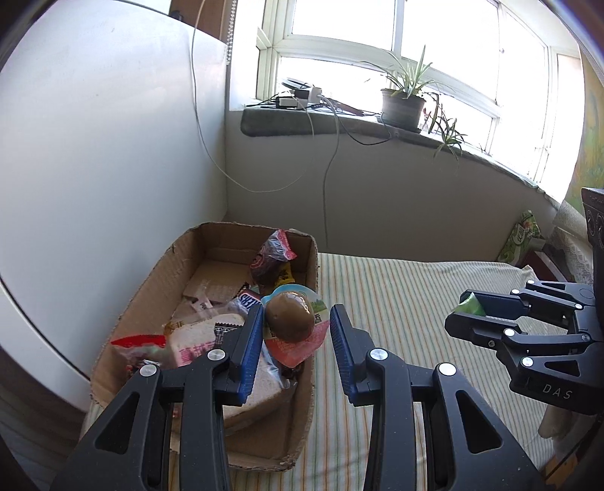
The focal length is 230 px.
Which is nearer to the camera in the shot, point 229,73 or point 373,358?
point 373,358

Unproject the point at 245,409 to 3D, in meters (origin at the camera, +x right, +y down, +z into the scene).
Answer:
(-0.038, 0.118, 0.140)

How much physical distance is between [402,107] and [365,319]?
595 mm

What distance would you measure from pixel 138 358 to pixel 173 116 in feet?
1.164

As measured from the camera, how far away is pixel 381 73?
3.278ft

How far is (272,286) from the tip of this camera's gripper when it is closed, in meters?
0.161

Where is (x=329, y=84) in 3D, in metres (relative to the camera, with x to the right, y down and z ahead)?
(0.182, -0.945, 1.064)

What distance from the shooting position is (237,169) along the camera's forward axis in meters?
0.621

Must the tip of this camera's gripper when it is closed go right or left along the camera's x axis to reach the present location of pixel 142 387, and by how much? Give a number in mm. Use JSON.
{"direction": "left", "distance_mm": 51}

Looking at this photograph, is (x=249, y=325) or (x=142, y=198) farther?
(x=142, y=198)

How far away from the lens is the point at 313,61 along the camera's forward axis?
0.986m

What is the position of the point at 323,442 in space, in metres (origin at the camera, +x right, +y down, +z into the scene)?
(0.022, 0.165, 0.149)

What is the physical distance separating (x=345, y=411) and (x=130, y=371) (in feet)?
0.631

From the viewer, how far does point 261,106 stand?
24.72 inches

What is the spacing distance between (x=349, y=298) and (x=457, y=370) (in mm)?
232

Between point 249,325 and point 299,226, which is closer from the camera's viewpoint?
point 249,325

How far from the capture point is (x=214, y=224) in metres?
0.295

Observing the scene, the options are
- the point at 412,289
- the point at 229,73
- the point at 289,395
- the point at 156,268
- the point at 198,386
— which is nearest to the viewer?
the point at 198,386

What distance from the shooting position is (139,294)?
0.188 metres

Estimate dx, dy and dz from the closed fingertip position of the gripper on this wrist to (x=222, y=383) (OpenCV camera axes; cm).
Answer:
(-2.5, 1.1, -6.3)

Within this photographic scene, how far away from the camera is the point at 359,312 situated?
27.7cm

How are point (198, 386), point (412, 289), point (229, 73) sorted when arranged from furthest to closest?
point (229, 73), point (412, 289), point (198, 386)

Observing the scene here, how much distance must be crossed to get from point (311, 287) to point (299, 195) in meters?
0.456

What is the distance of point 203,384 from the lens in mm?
61

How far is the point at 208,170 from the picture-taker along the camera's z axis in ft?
1.654

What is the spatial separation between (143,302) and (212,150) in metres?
0.431

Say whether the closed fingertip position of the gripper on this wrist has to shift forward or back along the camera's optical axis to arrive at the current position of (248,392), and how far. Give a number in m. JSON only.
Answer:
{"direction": "back", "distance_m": 0.059}
